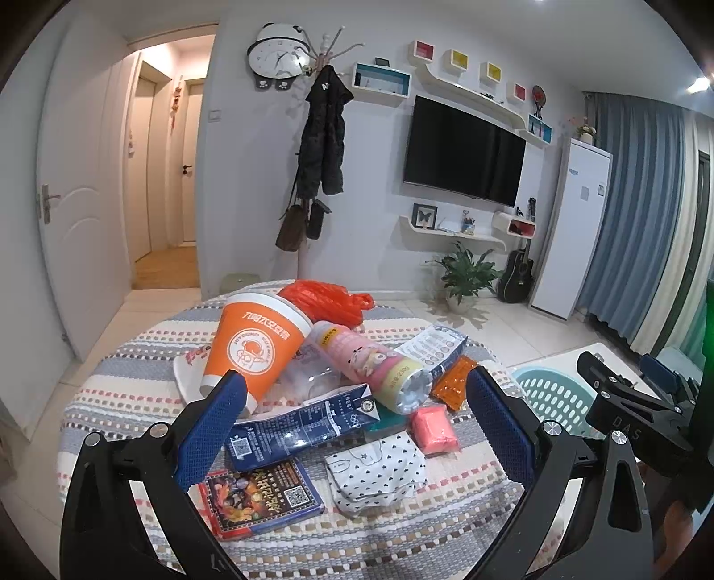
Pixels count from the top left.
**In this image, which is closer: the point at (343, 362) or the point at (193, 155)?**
point at (343, 362)

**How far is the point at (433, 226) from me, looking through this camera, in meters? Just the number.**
1.937

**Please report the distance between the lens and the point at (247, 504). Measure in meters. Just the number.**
0.156

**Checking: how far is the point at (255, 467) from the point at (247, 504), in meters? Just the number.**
0.035

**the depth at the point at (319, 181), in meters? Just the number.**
1.223

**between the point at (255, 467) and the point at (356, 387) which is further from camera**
point at (356, 387)

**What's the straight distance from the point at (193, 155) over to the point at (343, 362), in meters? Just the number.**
3.349

